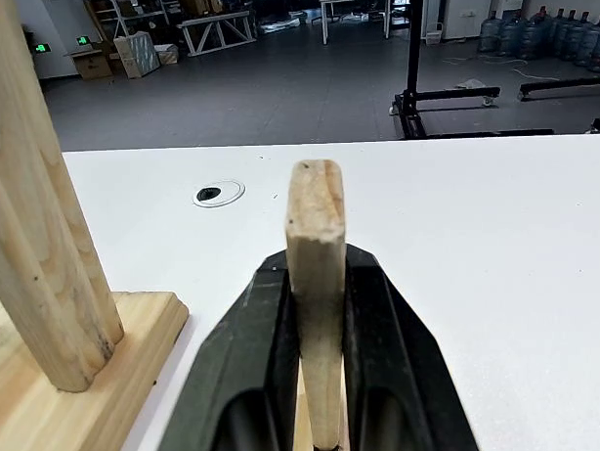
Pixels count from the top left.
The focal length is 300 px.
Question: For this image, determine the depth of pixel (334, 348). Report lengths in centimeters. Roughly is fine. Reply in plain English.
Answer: The range from the camera to pixel (334, 348) is 8 centimeters.

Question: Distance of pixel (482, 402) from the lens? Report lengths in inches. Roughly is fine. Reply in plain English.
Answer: Measured from the camera, pixel (482, 402) is 6 inches away.

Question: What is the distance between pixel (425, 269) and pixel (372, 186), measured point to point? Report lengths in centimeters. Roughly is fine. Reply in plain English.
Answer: Pixel (425, 269) and pixel (372, 186) sit about 11 centimeters from each other.

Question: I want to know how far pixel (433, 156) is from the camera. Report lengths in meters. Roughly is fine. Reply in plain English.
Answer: Seen from the camera, pixel (433, 156) lies at a depth of 0.33 meters.

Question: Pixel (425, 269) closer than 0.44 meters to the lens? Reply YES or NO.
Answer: YES

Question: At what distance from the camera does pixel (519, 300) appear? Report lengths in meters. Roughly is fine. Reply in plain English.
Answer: The estimated depth of pixel (519, 300) from the camera is 0.18 meters.

